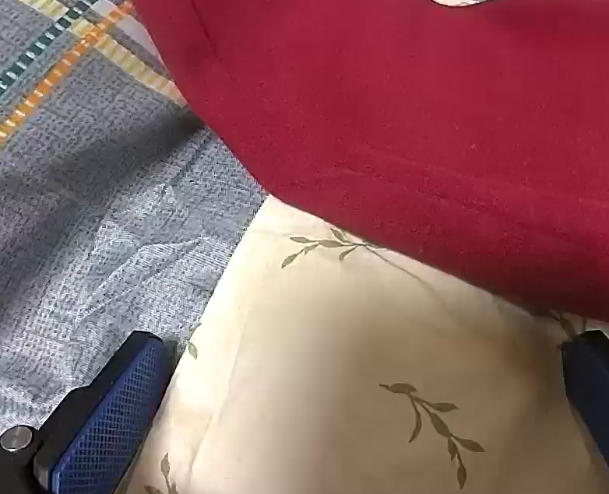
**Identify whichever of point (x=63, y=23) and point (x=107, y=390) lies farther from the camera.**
Point (x=63, y=23).

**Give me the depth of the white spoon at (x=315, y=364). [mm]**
Not found.

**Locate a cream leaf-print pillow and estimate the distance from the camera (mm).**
(x=330, y=446), 92 millimetres

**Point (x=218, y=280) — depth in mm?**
124 millimetres.

